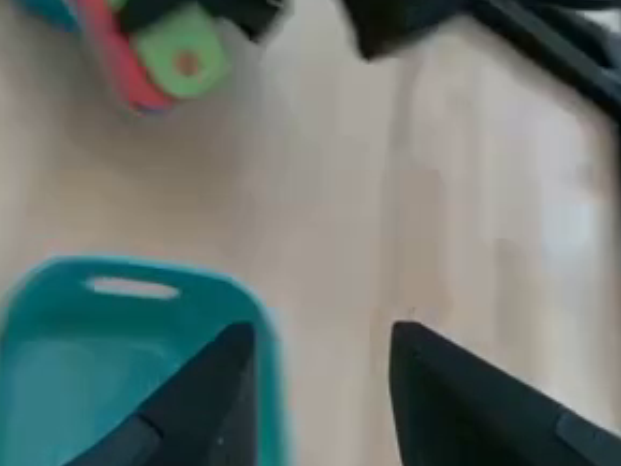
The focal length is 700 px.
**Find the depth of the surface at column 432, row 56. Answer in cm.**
50.4 cm

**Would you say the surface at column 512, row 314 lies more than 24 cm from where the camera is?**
yes

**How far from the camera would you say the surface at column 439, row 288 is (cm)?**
42.2 cm

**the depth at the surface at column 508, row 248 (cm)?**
47.6 cm

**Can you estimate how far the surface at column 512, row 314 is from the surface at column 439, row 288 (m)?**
0.063 m

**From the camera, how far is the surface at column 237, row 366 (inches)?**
3.5 in

